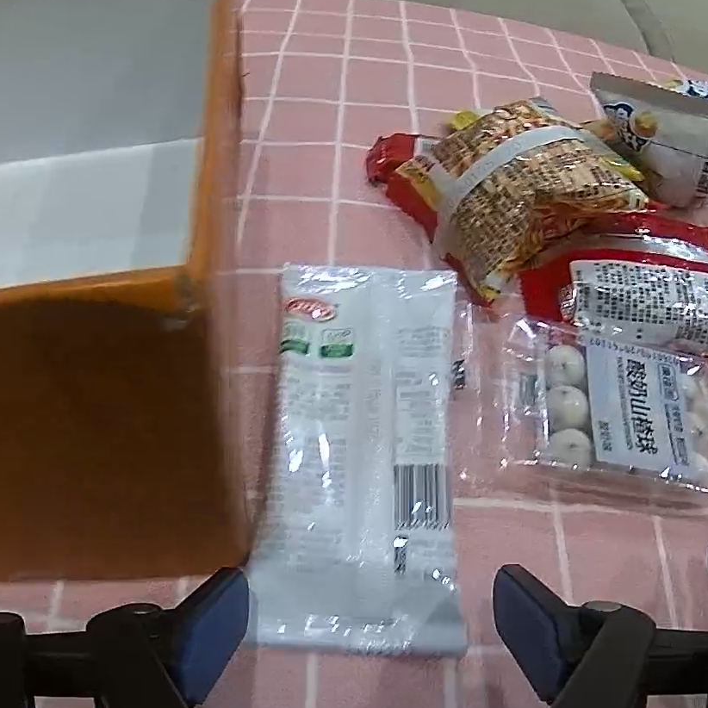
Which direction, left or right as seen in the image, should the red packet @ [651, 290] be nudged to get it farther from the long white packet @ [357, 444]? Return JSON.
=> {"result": "right"}
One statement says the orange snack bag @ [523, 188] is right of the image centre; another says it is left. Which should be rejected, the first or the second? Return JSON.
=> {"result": "the second"}
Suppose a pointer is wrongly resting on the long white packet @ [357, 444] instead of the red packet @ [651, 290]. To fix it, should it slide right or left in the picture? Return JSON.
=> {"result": "right"}
